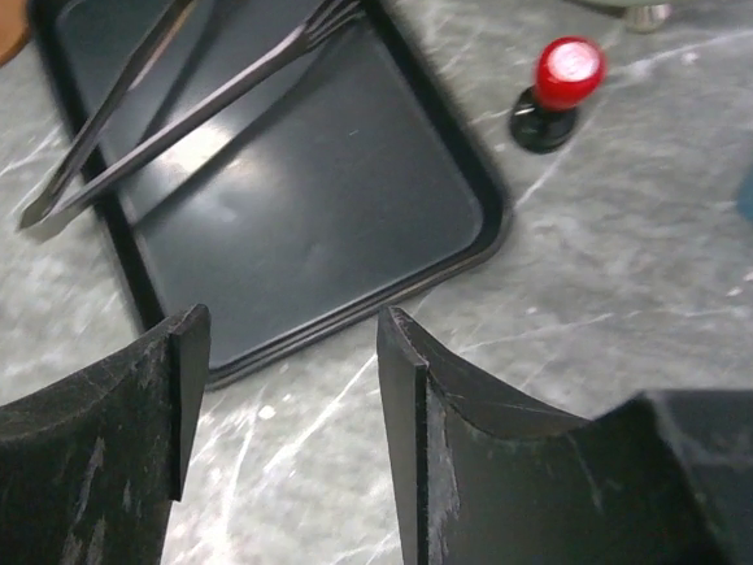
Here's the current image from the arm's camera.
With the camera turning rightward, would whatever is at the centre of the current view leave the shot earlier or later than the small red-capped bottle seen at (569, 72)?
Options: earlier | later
earlier
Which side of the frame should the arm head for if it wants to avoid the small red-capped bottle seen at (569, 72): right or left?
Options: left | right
left
